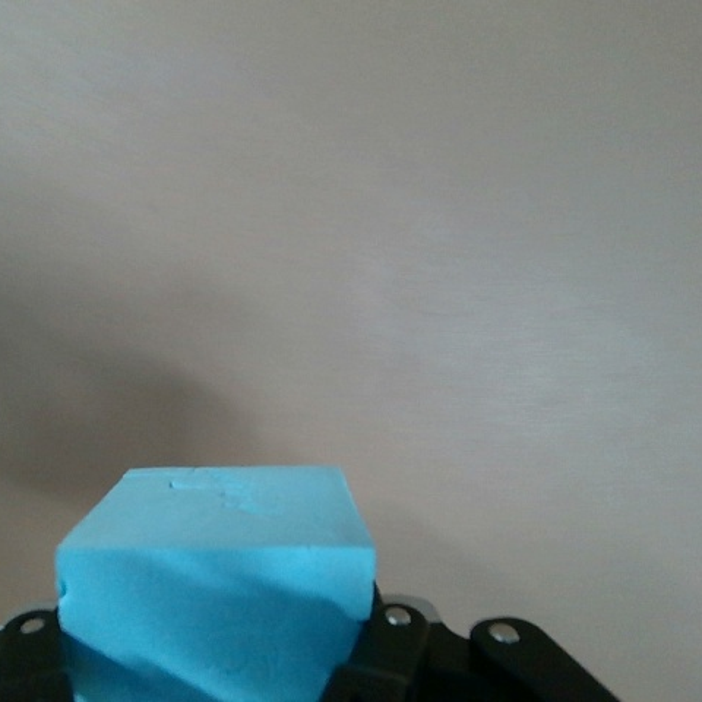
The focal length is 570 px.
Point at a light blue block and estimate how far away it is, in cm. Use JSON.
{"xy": [214, 584], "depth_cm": 10.8}
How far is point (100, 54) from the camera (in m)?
0.25
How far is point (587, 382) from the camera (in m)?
0.25
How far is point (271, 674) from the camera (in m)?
0.11
